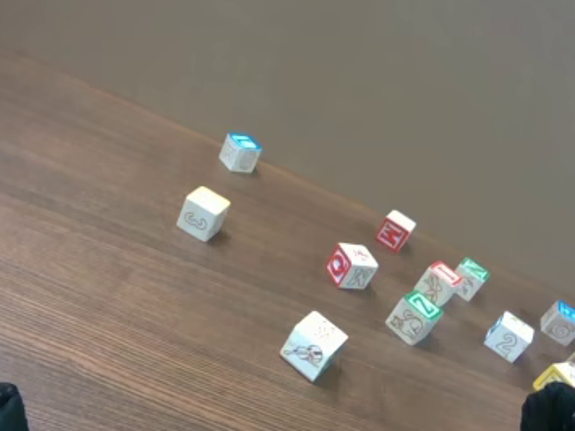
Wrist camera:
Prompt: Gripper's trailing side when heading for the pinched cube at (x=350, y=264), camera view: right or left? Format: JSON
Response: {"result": "left"}

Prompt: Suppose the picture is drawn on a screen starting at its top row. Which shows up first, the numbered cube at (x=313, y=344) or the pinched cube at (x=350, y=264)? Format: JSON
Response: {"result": "the pinched cube"}

